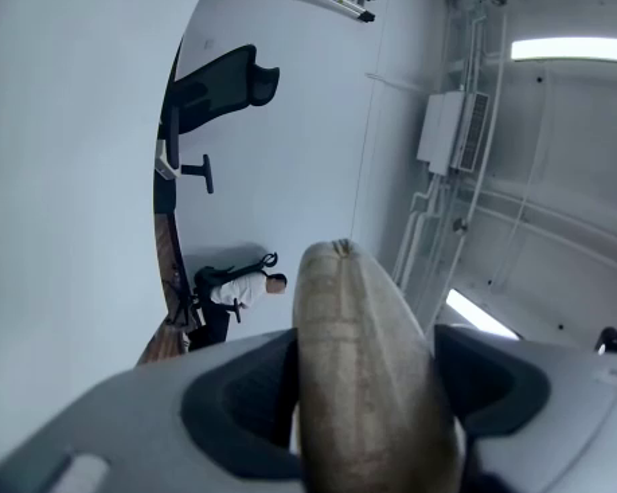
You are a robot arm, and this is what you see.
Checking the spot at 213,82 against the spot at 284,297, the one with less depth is the spot at 213,82.
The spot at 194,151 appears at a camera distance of 1.72 meters.
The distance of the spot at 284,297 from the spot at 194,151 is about 1.89 meters.
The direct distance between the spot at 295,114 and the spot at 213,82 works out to 1.13 meters.
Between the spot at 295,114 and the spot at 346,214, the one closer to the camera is the spot at 295,114.
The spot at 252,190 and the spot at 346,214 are 1.09 meters apart.
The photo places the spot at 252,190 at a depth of 2.01 meters.
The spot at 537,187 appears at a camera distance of 1.13 meters.
